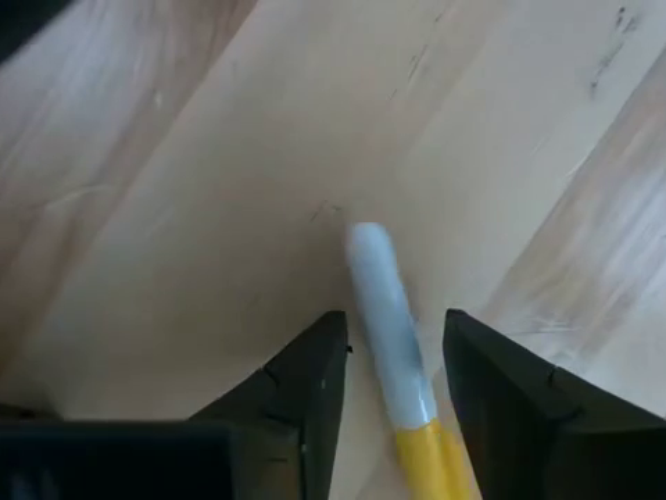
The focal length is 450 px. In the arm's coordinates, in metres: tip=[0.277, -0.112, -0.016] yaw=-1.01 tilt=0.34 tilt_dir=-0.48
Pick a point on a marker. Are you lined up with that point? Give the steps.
Marker: at (387, 334)
Where the gripper would land: (396, 332)
Error right in the image ~ -0.005 m
Error up in the image ~ 0.002 m
Image right, in the arm's axes = (cos(yaw), sin(yaw)) = (cos(-1.01), sin(-1.01)) = (0.532, -0.847)
Image up, in the arm's axes = (-sin(yaw), cos(yaw)) = (0.847, 0.532)
Move = error right * image right + error up * image up = -0.005 * (0.532, -0.847) + 0.002 * (0.847, 0.532) = (-0.001, 0.005) m
New position = tip + move = (0.277, -0.112) + (-0.001, 0.005) = (0.276, -0.107) m
Length of the move = sqrt((-0.001)**2 + 0.005**2) = 0.005 m
Lined up (within 0.02 m)? 0.005 < 0.02, so yes
